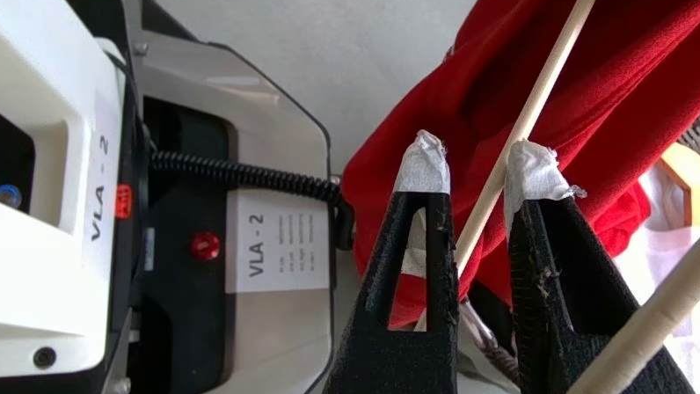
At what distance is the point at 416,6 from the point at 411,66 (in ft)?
0.367

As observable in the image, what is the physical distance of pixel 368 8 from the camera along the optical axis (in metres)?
0.940

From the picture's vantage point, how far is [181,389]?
1.829ft

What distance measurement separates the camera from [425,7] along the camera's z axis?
94.9cm

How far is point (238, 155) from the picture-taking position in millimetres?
601

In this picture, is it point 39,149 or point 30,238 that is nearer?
point 30,238

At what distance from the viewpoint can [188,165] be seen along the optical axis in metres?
0.589

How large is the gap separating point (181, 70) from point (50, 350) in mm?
367

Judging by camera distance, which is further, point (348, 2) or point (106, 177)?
point (348, 2)

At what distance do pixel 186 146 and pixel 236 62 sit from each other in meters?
0.110

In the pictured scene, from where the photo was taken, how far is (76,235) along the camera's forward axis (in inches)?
12.23

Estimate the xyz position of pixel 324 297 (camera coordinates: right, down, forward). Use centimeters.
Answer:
(-2.4, 9.9, 57.8)

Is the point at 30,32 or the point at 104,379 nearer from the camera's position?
the point at 30,32

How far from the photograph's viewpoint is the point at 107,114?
0.357 m

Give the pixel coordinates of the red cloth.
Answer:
(637, 36)

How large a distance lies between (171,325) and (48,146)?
27.8cm

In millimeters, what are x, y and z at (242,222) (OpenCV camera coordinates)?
(-104, 25, 586)

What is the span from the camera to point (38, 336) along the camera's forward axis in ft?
1.040
